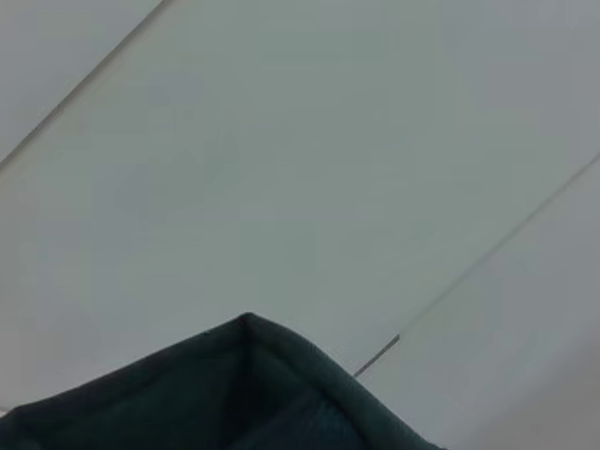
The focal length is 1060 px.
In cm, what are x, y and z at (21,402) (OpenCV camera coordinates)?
(-14.2, 9.0, 53.9)

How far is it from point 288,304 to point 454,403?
31.4 centimetres

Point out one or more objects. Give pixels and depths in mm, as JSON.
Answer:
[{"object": "pale panelled wall", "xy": [227, 37], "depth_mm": 436}]

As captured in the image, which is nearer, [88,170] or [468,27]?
[88,170]

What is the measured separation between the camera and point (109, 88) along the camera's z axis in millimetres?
419

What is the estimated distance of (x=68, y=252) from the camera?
477mm

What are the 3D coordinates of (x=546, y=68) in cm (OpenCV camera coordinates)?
(13.6, -8.6, 59.3)

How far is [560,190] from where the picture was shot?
2.332 feet

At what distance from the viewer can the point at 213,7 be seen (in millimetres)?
420

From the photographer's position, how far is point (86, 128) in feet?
1.40

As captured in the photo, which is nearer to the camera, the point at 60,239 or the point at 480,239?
the point at 60,239

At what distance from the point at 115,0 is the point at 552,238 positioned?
1.484 feet

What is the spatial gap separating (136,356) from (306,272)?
10.7 centimetres

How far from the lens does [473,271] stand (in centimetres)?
72.4

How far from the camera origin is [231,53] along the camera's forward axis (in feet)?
1.45

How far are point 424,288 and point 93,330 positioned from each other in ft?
0.83

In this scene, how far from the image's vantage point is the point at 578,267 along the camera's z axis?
82.5 cm
